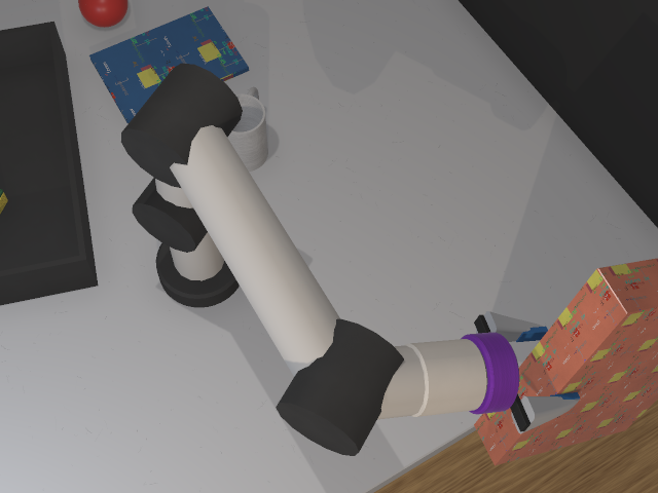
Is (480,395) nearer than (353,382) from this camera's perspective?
No

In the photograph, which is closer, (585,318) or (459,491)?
(585,318)

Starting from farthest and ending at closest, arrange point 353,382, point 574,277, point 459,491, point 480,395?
point 459,491 > point 574,277 > point 480,395 > point 353,382

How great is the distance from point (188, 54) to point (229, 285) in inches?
15.98

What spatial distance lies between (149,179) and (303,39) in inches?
13.11

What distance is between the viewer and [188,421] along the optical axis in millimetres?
1210

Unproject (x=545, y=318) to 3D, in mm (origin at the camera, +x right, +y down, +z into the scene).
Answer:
(283, 95, 1283)

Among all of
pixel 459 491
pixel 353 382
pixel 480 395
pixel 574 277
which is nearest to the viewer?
pixel 353 382

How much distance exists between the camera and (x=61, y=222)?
1.340 meters

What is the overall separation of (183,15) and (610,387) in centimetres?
88.2

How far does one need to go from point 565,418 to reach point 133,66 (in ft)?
2.698

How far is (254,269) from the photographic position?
0.923m

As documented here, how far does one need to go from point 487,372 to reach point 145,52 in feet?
2.629

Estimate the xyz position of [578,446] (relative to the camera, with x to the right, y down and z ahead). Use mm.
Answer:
(471, 378, 1852)

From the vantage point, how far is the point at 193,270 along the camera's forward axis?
1240 mm

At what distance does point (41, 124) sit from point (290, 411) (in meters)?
0.727

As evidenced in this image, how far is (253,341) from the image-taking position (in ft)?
4.141

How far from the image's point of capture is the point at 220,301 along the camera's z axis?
128.0 centimetres

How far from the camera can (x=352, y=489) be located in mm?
1172

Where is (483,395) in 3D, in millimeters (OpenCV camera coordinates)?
(148, 143, 937)

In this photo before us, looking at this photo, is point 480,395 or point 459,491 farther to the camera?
point 459,491

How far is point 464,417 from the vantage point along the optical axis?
1.217 m

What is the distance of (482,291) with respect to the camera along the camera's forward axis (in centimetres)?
130.1
